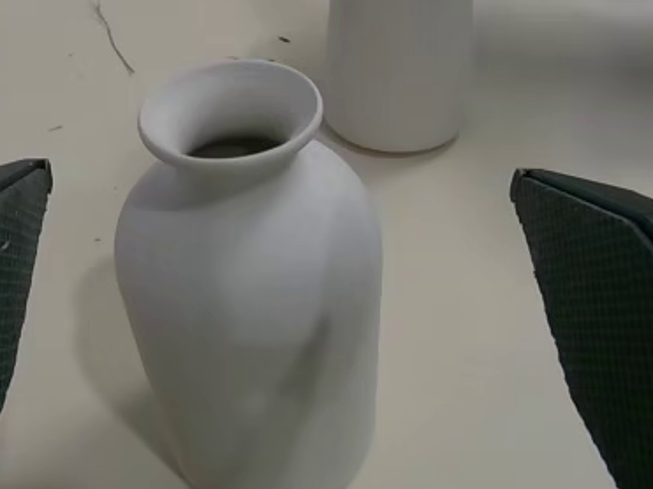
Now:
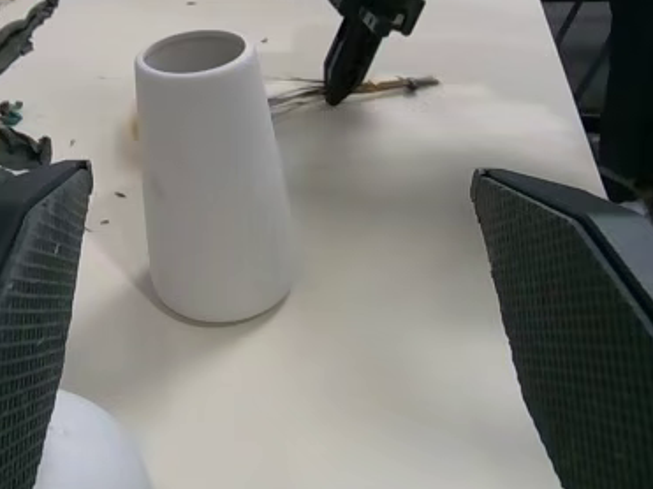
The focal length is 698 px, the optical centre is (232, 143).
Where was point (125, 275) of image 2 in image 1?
hidden
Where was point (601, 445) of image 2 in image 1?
on the gripper
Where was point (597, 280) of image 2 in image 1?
on the gripper
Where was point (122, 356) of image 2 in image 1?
hidden
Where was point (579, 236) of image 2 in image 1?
on the gripper
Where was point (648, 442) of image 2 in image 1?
on the gripper
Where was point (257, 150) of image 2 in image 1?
out of view
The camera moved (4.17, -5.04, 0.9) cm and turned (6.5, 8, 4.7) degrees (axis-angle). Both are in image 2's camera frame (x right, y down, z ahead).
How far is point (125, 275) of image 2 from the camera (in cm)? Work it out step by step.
In image 1: hidden, so can't triangulate
Depth by eye ≈ 42.2 cm
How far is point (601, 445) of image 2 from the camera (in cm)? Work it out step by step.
In image 1: it moves with the camera, so can't triangulate
Depth by eye ≈ 6.9 cm
